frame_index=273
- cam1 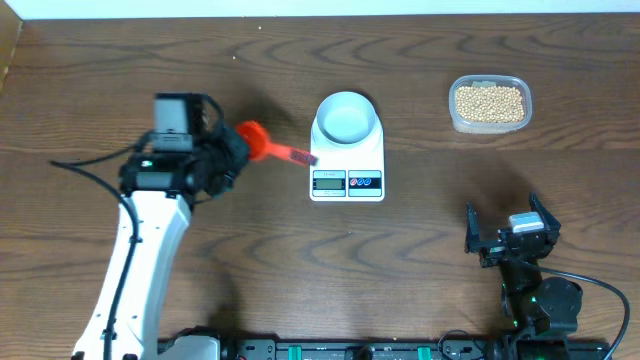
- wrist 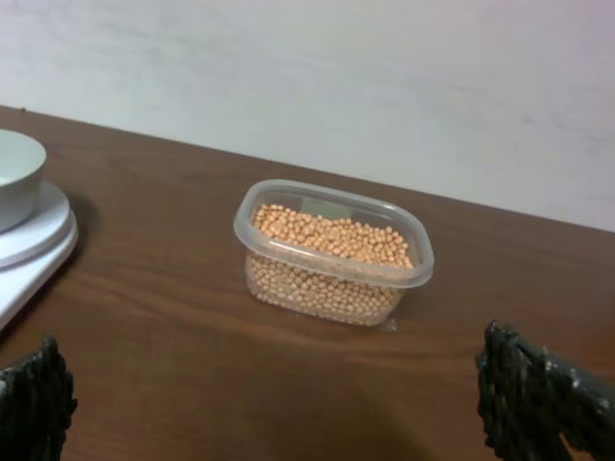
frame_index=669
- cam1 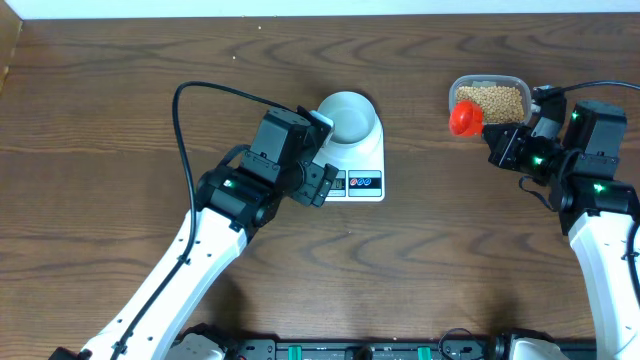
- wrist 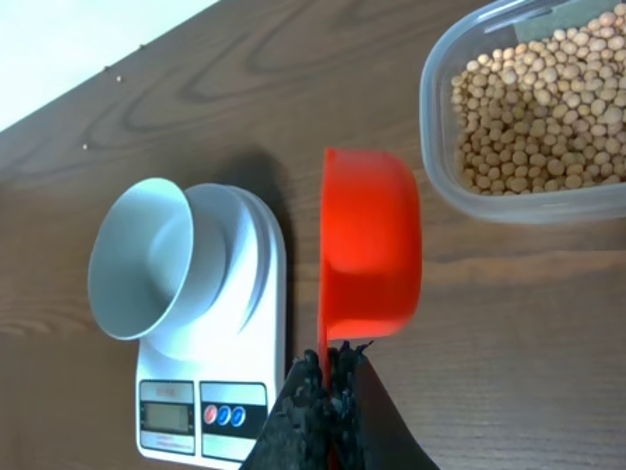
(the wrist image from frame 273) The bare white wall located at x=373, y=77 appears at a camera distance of 552 mm.
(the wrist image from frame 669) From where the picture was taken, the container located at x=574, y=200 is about 190 mm away.
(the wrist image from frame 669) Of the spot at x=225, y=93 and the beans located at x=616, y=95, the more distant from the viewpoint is the spot at x=225, y=93.
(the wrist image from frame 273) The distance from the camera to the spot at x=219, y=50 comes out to 533 mm.
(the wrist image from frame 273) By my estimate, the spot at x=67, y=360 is 260 mm from the camera.
